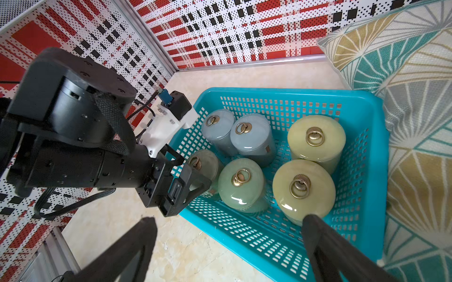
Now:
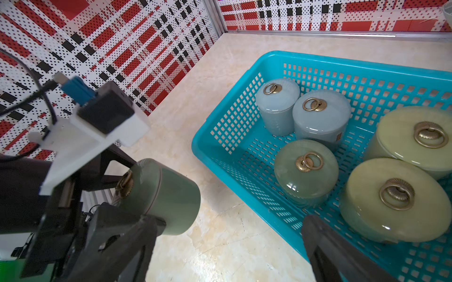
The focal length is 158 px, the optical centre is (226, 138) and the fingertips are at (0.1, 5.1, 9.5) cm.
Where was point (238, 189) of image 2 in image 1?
[196, 219]
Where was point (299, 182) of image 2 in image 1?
[239, 195]
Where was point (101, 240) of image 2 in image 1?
out of view
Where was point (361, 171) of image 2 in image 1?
[279, 174]
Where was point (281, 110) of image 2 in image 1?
[223, 136]
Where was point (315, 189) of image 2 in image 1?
[252, 198]
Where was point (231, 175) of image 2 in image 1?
[190, 208]
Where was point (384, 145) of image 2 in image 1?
[292, 149]
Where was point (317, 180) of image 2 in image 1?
[250, 190]
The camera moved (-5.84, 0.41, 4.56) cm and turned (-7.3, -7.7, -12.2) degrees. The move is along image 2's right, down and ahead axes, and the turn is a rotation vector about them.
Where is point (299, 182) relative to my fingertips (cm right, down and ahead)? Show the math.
Match in image 1: (239, 195)
Lens distortion: small
With the camera's turn undone = (239, 195) rotated by (7.3, 7.7, 12.2) degrees = (250, 178)
Shift in x = 250 - 299 = -49 px
Pixels from centre = 250 - 226 = 24 px
Depth = (focal length × move right - pixels from centre × move ahead) / shift = (158 × (-5.84) - 24 × 4.56) / (-49) = (-922.72 - 109.44) / (-49) = -1032.16 / (-49) = 21.1 cm
Right of the camera ≈ 9.7 cm
Down from the camera ≈ 5.4 cm
Offset = (right, down, depth) - fingertips = (9.7, 5.4, 21.1) - (0.1, 5.1, 9.5) = (9.6, 0.3, 11.6) cm
Between the fingers? no
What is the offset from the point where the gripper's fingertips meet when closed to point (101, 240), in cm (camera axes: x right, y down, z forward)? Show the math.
Match in image 1: out of view, so can't triangulate
Depth ≈ 13.2 cm
Right of the camera ≈ -10.4 cm
Down from the camera ≈ 7.9 cm
Offset = (right, down, depth) - fingertips = (-10.4, 7.9, 13.2) - (0.1, 5.1, 9.5) = (-10.5, 2.8, 3.7) cm
Between the fingers? no
